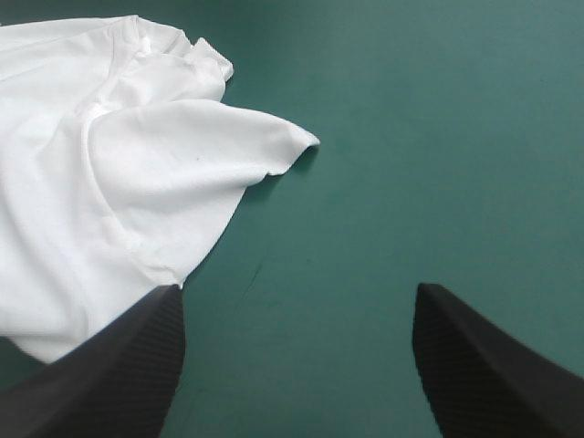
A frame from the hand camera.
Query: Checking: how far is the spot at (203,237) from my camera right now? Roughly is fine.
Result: 33 cm
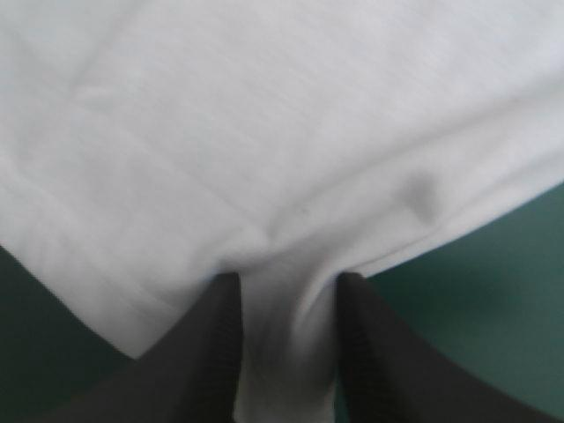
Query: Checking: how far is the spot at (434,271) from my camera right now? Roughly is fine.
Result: 11 cm
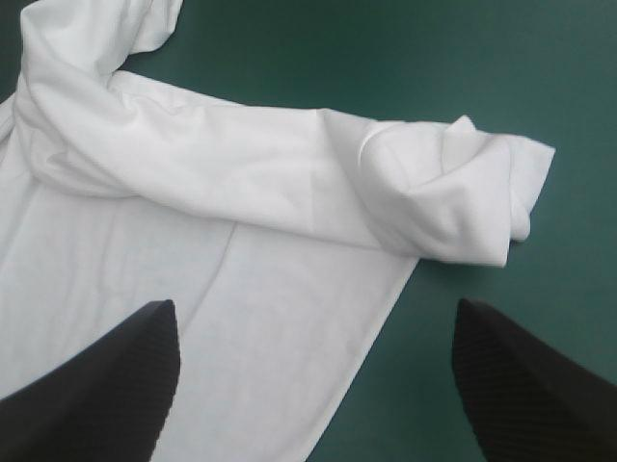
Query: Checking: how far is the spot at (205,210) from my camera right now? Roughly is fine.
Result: 38 cm
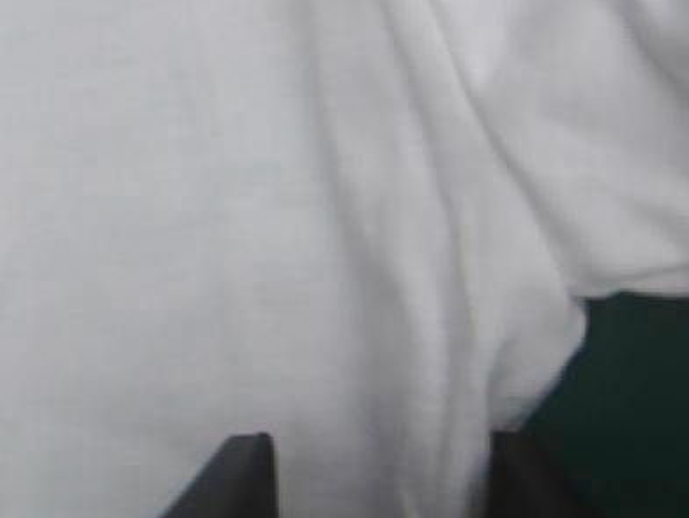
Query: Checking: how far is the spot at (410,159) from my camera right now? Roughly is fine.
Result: 13 cm
